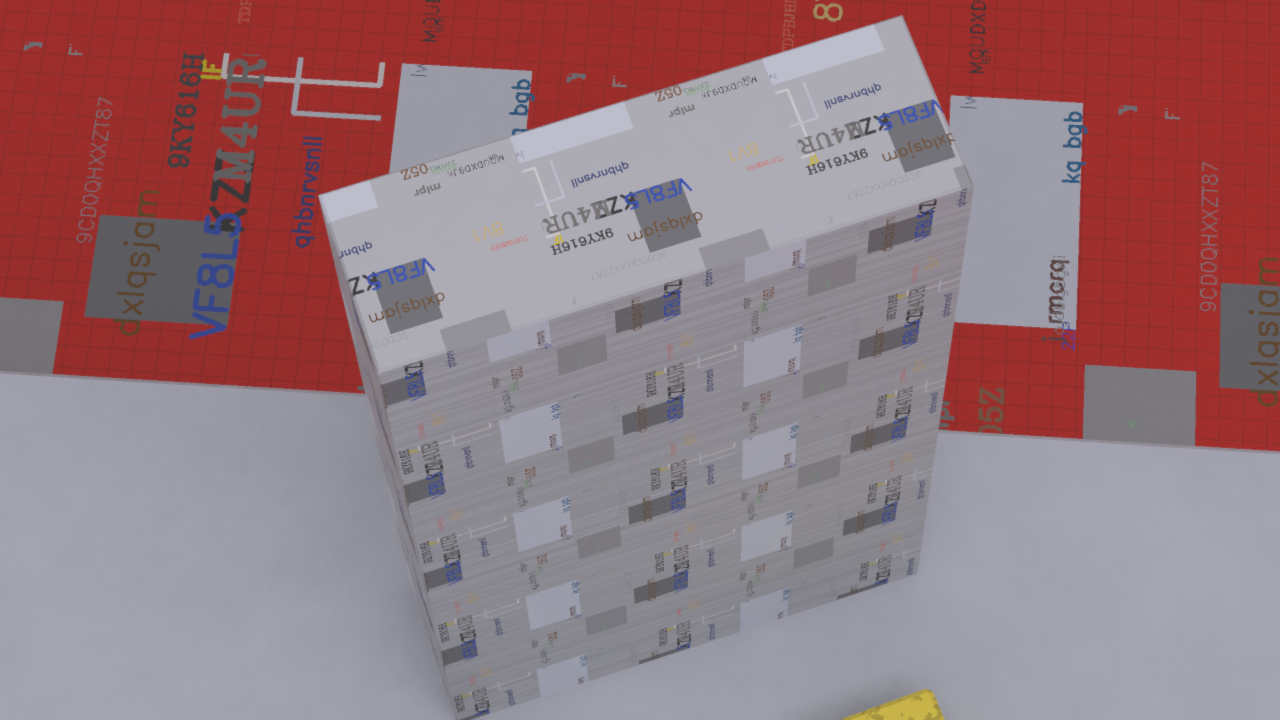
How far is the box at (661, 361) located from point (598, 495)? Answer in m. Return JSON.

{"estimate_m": 0.09}

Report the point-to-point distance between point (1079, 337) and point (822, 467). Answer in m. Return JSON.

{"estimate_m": 1.10}

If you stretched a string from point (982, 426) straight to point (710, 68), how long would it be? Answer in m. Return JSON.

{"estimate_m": 0.31}

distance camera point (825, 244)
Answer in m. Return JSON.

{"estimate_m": 1.00}

